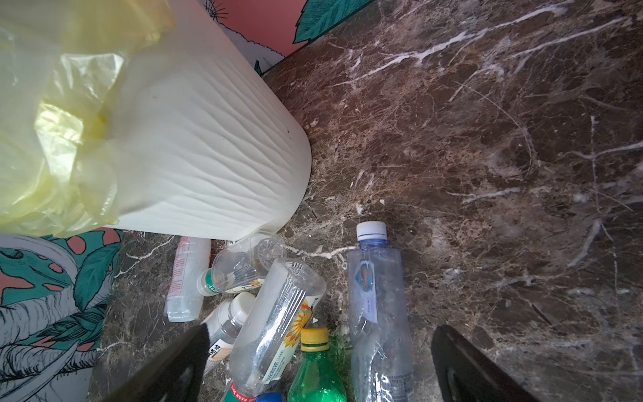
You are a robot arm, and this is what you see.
Estimate the camera's range to the spot at (351, 296). Give it in mm.
around 225 millimeters
How far away from the viewer does the spot at (114, 354) sit in mm?
around 502 millimeters
depth check: the spot at (106, 320) beyond the spot at (204, 337)?
yes
What's the depth to the spot at (99, 315) in mm?
around 597 millimeters
The spot at (547, 89) and the spot at (65, 72): which is further from the camera?
the spot at (547, 89)
Estimate how far the spot at (106, 320) lies from the spot at (99, 315) in the physical scene. Give it in mm.
around 68 millimeters
distance the spot at (204, 337) and the spot at (351, 296)
Give it in mm.
around 159 millimeters
